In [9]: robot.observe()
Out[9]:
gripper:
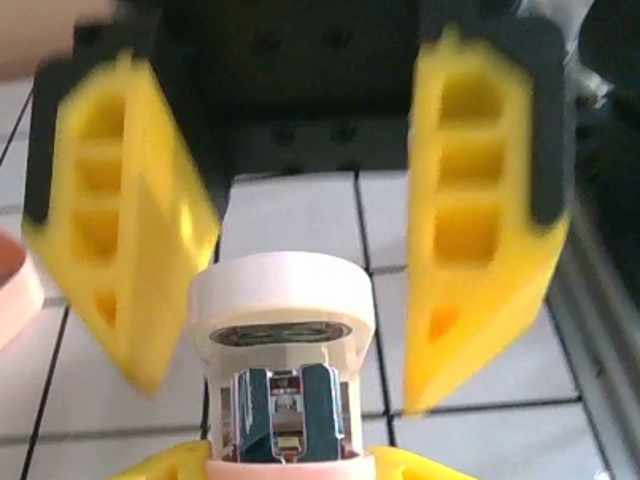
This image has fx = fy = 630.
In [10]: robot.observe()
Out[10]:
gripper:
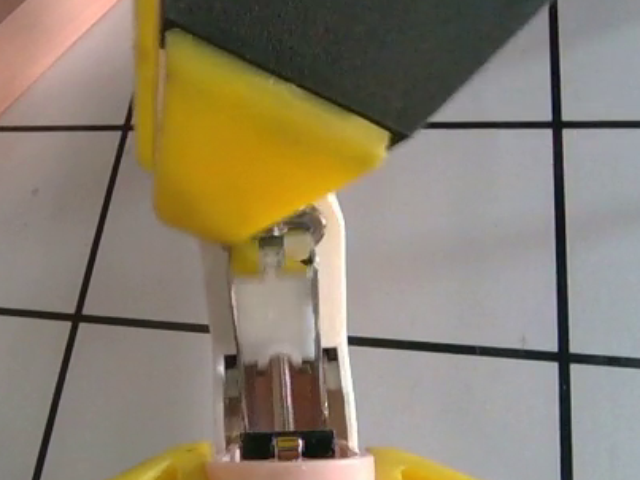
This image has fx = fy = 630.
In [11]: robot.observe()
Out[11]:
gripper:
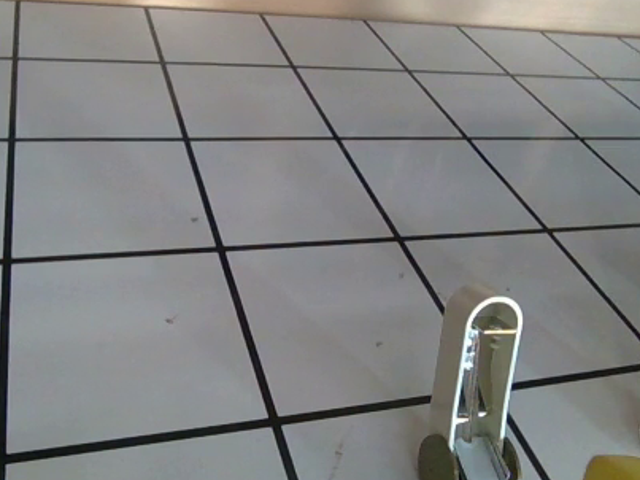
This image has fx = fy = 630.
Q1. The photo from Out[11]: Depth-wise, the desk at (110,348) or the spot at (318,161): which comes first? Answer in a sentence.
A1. Of the desk at (110,348) and the spot at (318,161), the camera is closer to the desk at (110,348).

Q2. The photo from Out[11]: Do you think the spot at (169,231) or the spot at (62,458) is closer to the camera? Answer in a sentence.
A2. Between the spot at (169,231) and the spot at (62,458), the lens is nearest to the spot at (62,458).

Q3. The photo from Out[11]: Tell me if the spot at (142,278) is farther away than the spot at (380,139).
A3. No

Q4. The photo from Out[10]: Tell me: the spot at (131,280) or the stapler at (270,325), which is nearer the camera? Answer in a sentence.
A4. Between the spot at (131,280) and the stapler at (270,325), the lens is nearest to the stapler at (270,325).

